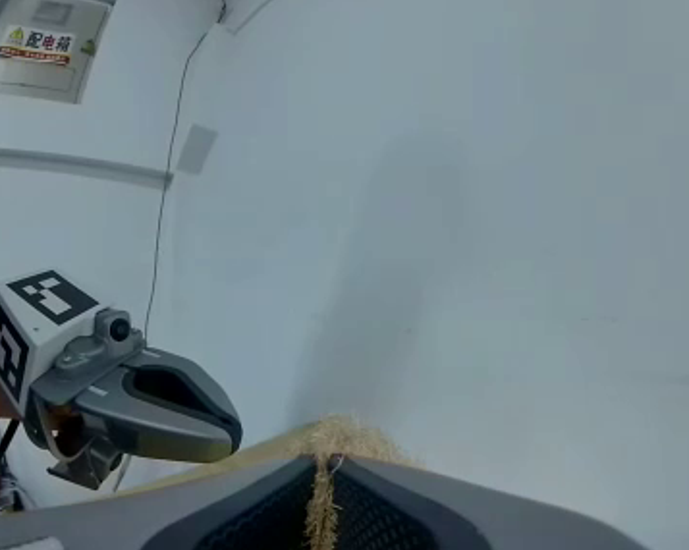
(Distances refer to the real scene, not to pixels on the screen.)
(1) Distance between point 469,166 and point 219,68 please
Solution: ~47.2 in
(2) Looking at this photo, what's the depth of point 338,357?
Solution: ~23.7 in
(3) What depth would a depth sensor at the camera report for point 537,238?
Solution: ~15.5 in
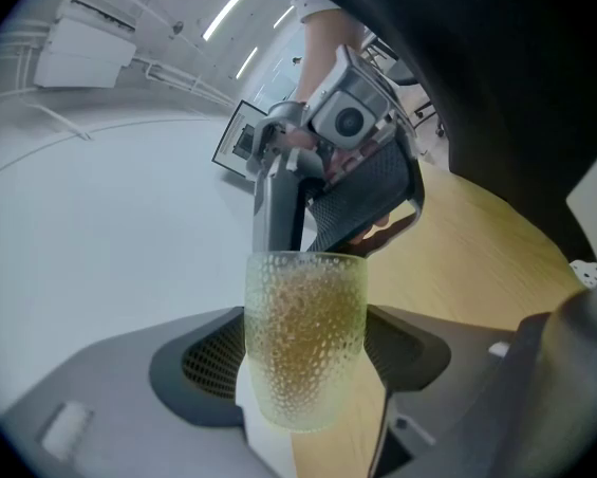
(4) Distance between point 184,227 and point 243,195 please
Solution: ~21.4 in
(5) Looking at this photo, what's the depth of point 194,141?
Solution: ~48.1 in
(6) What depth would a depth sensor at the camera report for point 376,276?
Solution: ~11.6 in
